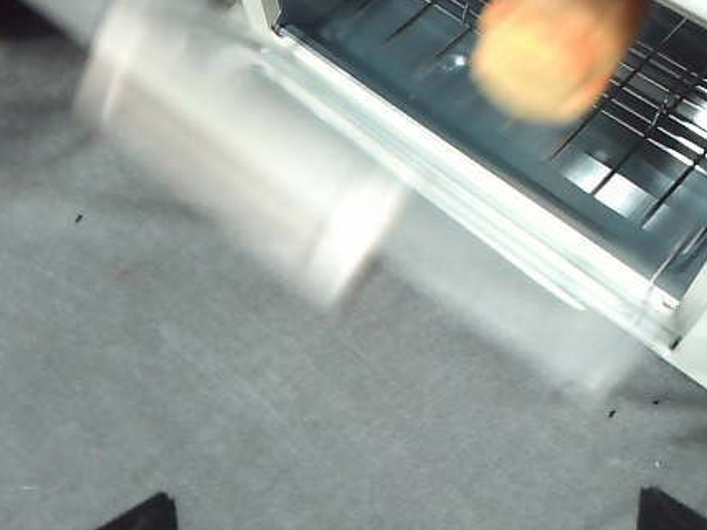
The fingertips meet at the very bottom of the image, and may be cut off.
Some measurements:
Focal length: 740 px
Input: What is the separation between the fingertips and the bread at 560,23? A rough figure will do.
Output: 20 centimetres
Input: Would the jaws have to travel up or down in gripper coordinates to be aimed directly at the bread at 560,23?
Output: up
